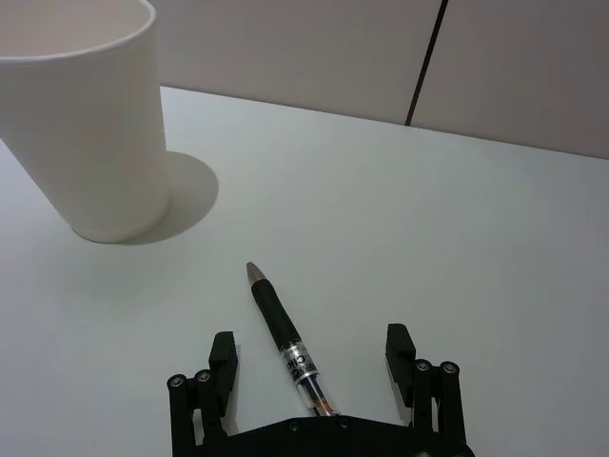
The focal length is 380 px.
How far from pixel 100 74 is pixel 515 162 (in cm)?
28.8

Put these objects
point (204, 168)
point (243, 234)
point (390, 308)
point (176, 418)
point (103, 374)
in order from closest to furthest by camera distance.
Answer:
1. point (176, 418)
2. point (103, 374)
3. point (390, 308)
4. point (243, 234)
5. point (204, 168)

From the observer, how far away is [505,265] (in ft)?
0.75

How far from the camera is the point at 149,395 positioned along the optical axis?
0.571ft

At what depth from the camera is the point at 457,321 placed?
203 mm

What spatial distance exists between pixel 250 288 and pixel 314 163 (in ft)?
0.39

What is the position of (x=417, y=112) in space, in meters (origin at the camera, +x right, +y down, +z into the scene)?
(0.102, -0.102, 0.329)

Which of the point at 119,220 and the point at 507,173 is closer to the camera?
the point at 119,220

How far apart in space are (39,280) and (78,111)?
0.363 ft

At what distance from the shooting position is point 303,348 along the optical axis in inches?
7.04

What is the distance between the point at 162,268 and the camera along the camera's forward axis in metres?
0.22

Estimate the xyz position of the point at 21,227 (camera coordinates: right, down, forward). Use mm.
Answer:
(-179, -1, 237)

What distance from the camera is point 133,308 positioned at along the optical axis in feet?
0.67

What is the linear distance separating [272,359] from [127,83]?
0.474 feet

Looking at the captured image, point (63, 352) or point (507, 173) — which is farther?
point (507, 173)

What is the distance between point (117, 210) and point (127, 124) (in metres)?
0.06

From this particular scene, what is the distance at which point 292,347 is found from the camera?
0.579 feet

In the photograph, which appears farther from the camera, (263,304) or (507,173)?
(507,173)

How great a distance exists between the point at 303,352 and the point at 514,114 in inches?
10.78

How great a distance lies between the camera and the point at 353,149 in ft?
0.99

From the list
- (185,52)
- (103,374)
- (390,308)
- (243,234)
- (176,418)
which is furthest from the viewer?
(185,52)

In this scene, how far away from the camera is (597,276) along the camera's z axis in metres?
0.23

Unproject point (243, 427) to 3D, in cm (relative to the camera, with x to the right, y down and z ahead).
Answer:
(-2.6, 8.9, 16.7)
